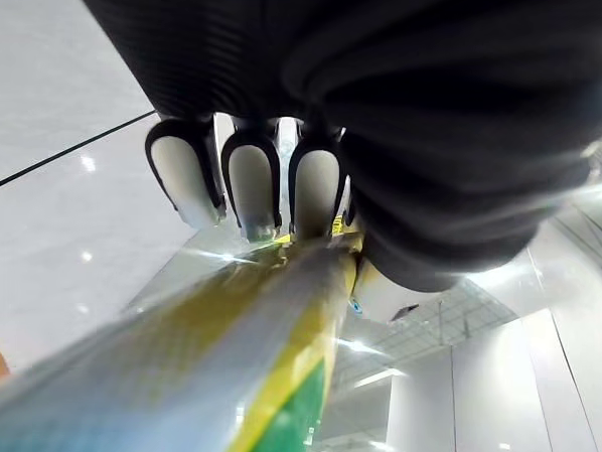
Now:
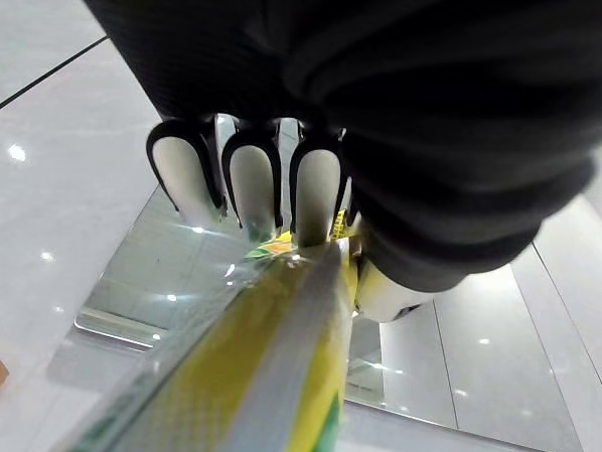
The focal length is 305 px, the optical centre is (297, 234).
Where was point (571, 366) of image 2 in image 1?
out of view
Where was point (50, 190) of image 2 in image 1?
[104, 222]
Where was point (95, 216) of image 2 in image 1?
[133, 252]
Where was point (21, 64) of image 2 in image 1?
[111, 112]
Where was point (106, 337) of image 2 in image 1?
hidden
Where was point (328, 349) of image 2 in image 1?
on the gripper
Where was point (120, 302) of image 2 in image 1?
hidden
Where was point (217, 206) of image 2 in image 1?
on the gripper
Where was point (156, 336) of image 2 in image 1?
hidden
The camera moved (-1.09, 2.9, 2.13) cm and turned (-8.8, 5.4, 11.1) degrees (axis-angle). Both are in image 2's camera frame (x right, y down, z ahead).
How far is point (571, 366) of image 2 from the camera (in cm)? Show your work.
In image 1: out of view, so can't triangulate
Depth ≈ 65.2 cm
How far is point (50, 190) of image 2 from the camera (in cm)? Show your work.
In image 1: (104, 222)
Lens distortion: small
Without the rotation = (104, 222) rotated by (8.8, -5.4, -11.1) degrees = (56, 216)
Shift in y = 216 - 190 = 26 px
Pixels from centre = 216 - 234 = -18 px
Depth = (focal length × move down - pixels from centre × move ahead) / shift = (305 × 2.9 - (-18) × 2.13) / 26 = (884.5 - (-38.34)) / 26 = 922.84 / 26 = 35.5 cm
